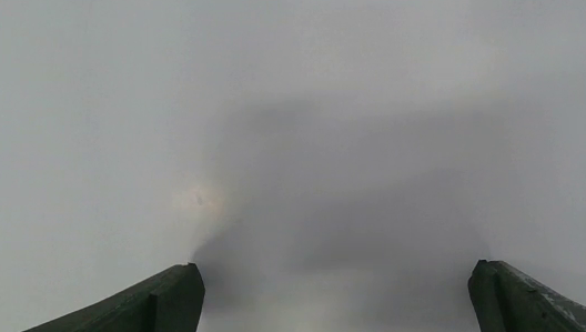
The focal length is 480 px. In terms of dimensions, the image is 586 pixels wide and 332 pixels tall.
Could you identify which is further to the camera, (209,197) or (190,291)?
(209,197)

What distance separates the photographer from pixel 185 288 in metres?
0.139

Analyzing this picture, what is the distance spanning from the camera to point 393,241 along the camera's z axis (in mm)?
151

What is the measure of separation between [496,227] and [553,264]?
0.021 meters

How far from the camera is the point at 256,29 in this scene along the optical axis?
0.160 metres

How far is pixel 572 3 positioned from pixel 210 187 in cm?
12.8

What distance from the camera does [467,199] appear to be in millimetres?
142

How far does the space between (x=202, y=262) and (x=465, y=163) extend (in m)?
0.098

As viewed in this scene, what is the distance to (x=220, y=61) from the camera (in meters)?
0.166

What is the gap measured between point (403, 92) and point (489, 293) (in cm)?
6.6

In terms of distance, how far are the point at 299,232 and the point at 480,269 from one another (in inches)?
2.37

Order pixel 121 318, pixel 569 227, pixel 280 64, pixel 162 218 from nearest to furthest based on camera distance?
1. pixel 121 318
2. pixel 569 227
3. pixel 280 64
4. pixel 162 218

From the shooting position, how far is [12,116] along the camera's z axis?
19.6cm

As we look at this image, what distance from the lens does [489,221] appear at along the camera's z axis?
140 millimetres

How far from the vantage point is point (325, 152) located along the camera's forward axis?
0.156 metres

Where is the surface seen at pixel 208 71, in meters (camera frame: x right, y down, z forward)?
(-0.028, -0.031, 0.168)

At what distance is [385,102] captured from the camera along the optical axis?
14.8 centimetres

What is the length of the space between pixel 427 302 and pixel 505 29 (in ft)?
0.289

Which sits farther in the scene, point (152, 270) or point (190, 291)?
point (152, 270)

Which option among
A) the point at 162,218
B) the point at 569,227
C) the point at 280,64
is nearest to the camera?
the point at 569,227

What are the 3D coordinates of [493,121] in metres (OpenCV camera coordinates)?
(0.061, -0.014, 0.138)

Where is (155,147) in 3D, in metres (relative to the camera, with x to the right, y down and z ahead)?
(-0.047, -0.006, 0.177)

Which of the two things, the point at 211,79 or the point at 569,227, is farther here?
the point at 211,79
